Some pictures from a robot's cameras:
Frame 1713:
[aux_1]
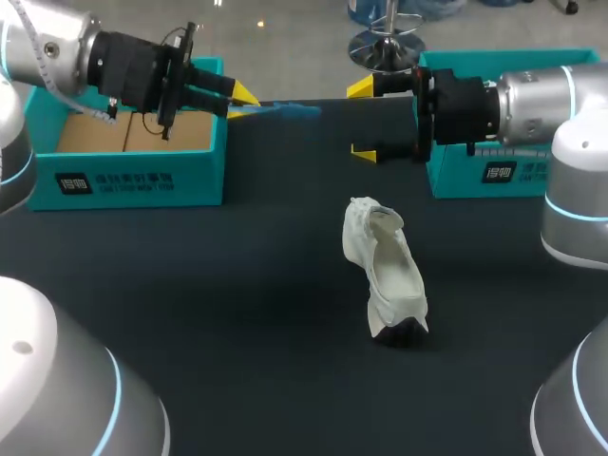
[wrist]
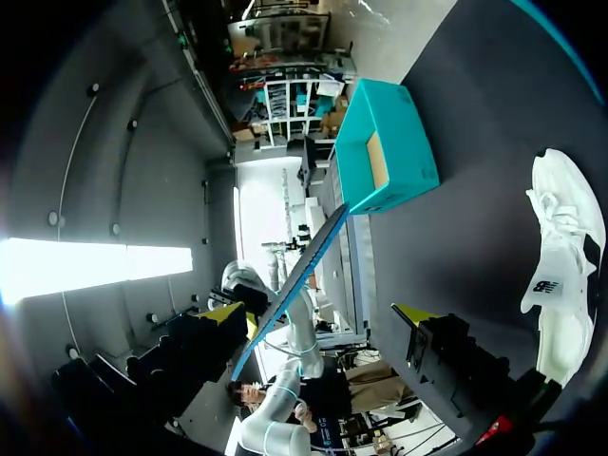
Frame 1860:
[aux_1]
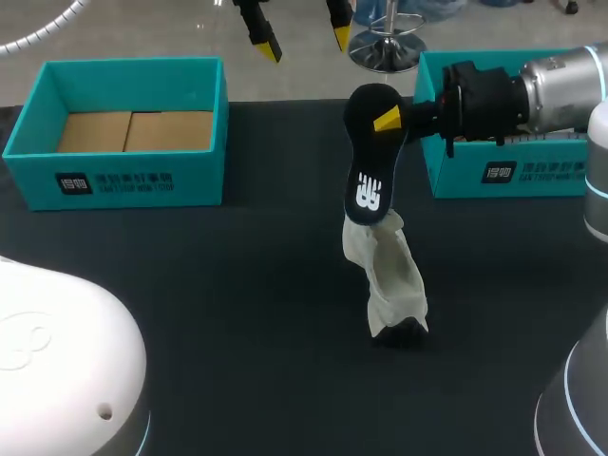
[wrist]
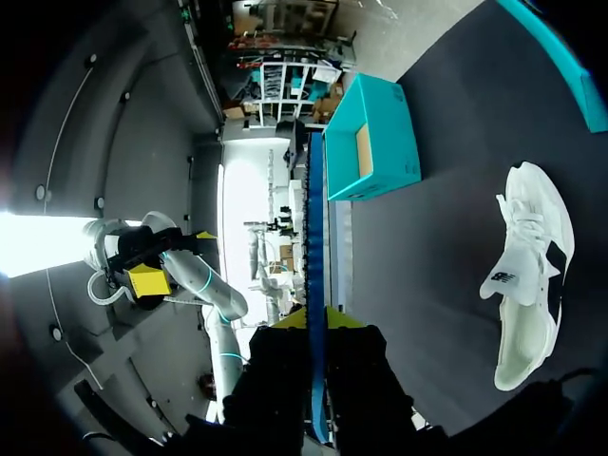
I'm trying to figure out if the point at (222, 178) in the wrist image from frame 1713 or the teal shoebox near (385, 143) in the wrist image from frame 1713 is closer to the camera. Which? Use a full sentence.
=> Comparing how far the point at (222, 178) in the wrist image from frame 1713 and the teal shoebox near (385, 143) in the wrist image from frame 1713 are from the camera, the nearer is the teal shoebox near (385, 143) in the wrist image from frame 1713.
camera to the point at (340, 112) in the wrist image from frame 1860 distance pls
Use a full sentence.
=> The z-distance from the camera to the point at (340, 112) in the wrist image from frame 1860 is 0.60 m.
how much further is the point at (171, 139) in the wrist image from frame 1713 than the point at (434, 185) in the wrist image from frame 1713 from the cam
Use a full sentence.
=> The front-to-back separation from the point at (434, 185) in the wrist image from frame 1713 back to the point at (171, 139) in the wrist image from frame 1713 is 2.38 m.
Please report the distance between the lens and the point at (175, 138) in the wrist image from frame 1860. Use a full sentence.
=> The distance from the camera to the point at (175, 138) in the wrist image from frame 1860 is 3.08 m.
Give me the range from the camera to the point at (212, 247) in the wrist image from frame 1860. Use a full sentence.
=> The point at (212, 247) in the wrist image from frame 1860 lies at roughly 0.22 m from the camera.
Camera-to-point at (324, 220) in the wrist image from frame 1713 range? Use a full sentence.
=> The estimated depth of the point at (324, 220) in the wrist image from frame 1713 from the camera is 2.02 m.
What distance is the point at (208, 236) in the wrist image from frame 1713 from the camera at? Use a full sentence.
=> The camera is separated from the point at (208, 236) in the wrist image from frame 1713 by 4.45 m.
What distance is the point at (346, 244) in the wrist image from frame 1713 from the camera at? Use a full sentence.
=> The range from the camera to the point at (346, 244) in the wrist image from frame 1713 is 1.31 m.
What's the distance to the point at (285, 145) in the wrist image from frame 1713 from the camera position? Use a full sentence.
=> The camera is separated from the point at (285, 145) in the wrist image from frame 1713 by 4.53 m.
